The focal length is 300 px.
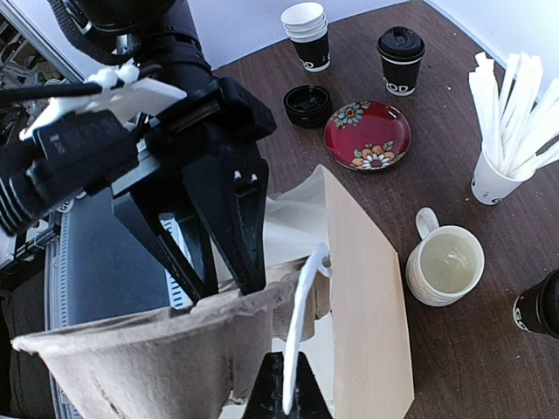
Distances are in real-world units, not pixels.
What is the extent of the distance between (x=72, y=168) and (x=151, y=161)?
0.068 m

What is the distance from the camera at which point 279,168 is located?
543mm

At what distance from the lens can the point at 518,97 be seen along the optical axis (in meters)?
0.271

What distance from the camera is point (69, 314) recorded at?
0.550 m

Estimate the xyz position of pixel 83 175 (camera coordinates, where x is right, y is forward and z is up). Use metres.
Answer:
(-0.056, 0.070, 0.009)

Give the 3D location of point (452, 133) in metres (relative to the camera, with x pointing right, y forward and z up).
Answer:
(0.307, 0.472, 0.134)

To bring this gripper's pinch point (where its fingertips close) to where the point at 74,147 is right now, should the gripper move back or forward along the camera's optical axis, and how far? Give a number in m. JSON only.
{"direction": "back", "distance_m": 0.025}

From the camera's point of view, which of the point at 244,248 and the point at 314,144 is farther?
the point at 314,144

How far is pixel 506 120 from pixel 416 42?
0.731 feet

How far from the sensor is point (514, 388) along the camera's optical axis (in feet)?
0.936

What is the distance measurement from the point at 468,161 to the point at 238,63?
0.598 meters

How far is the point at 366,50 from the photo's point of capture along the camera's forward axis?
2.009 ft

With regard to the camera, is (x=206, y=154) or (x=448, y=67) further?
(x=448, y=67)

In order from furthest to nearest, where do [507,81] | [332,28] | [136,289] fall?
[332,28] > [136,289] > [507,81]

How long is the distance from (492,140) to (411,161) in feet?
0.550

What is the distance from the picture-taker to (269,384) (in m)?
0.071

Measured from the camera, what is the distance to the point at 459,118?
47.9 cm

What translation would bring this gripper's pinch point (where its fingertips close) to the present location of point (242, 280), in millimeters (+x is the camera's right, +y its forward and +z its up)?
(-21, 46, 20)

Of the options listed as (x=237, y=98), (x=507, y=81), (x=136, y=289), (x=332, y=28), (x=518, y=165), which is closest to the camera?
(x=237, y=98)

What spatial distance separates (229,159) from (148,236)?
6.1 centimetres

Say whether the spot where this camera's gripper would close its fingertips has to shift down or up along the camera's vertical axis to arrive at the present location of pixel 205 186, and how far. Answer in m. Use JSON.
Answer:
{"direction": "up", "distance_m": 0.064}

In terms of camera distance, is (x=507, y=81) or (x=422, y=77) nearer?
(x=507, y=81)

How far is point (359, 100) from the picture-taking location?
0.557 meters

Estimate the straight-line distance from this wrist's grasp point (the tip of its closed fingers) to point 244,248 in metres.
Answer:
0.063

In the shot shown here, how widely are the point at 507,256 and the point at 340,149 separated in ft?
1.112

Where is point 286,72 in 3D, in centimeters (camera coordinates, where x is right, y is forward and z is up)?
(0.7, 64.8, 31.5)

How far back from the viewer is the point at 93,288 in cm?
55.7
